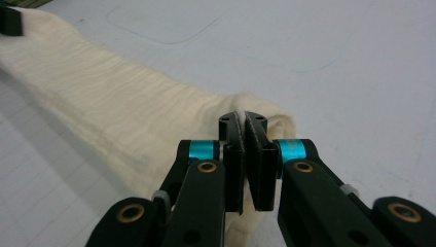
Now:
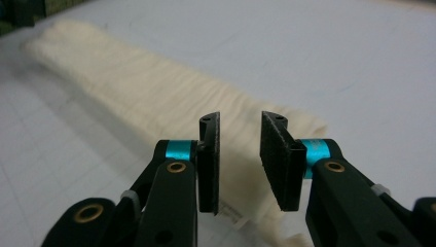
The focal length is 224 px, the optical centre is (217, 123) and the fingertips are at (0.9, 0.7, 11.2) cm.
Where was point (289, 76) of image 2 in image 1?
[272, 58]
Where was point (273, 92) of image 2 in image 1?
[256, 75]
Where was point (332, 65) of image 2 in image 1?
[314, 43]
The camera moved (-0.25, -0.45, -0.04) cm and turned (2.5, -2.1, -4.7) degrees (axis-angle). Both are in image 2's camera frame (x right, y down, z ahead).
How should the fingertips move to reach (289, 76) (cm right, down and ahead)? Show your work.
Match in image 1: (272, 58)
Lens distortion: small
Corrected for the turn = (272, 58) rotated by (-2.5, 2.1, 4.7) degrees = (285, 73)
Shift in x = 285 - 289 = -4 px, too small to triangulate
Estimated depth ≈ 20.1 cm
Right of the camera = (x - centre x) × depth / focal length = (289 - 217) × 20.1 / 224 = 6.5 cm
Down from the camera = (y - centre y) × depth / focal length = (76 - 123) × 20.1 / 224 = -4.2 cm
From the fingertips = (right, down, depth) - fingertips = (6.5, -4.2, 20.1) - (0.9, 0.7, 11.2) = (5.6, -4.9, 8.9) cm
Between the fingers? no
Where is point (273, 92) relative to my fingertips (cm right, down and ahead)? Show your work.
Match in image 1: (256, 75)
Lens distortion: small
Corrected for the turn = (256, 75) rotated by (-2.5, 2.1, 4.7) degrees = (268, 88)
Shift in x = 268 - 273 = -5 px, too small to triangulate
Estimated depth ≈ 19.0 cm
Right of the camera = (x - centre x) × depth / focal length = (273 - 217) × 19.0 / 224 = 4.8 cm
Down from the camera = (y - centre y) × depth / focal length = (92 - 123) × 19.0 / 224 = -2.6 cm
From the fingertips = (right, down, depth) - fingertips = (4.8, -2.6, 19.0) - (0.9, 0.7, 11.2) = (3.9, -3.3, 7.8) cm
Between the fingers? no
